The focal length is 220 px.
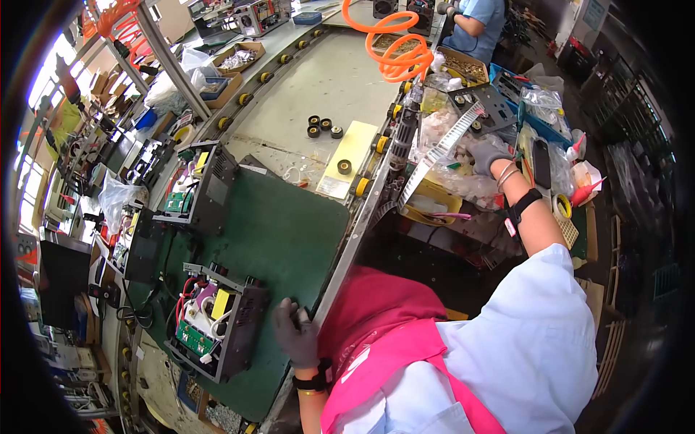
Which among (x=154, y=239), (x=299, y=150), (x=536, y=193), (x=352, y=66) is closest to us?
(x=536, y=193)

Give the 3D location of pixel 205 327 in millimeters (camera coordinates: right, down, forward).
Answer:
(-268, 215, 309)

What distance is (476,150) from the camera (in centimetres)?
40.5

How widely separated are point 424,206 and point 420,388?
50.8 centimetres

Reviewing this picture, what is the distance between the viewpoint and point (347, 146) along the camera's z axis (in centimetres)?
63.4

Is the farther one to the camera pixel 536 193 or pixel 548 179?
pixel 548 179

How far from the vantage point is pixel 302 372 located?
0.33m

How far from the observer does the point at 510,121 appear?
0.48 metres

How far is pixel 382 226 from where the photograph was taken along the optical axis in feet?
3.54

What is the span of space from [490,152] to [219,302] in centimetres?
58.8

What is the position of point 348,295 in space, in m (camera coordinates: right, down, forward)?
(-0.004, 0.206, 0.521)

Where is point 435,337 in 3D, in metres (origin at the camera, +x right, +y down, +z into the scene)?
(0.118, 0.171, 0.254)

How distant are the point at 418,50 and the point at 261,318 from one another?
562mm

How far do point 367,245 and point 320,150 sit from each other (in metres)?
0.64

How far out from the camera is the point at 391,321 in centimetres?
42.5

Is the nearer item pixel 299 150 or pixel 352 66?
pixel 299 150

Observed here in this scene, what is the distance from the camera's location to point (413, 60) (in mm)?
235

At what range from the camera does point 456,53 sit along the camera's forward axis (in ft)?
2.12

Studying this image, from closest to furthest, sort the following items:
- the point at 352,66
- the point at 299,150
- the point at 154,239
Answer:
the point at 154,239
the point at 299,150
the point at 352,66

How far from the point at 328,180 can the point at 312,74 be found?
0.53 meters

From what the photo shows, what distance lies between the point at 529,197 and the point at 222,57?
4.192ft

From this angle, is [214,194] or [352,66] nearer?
[214,194]

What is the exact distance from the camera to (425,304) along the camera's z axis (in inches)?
18.54
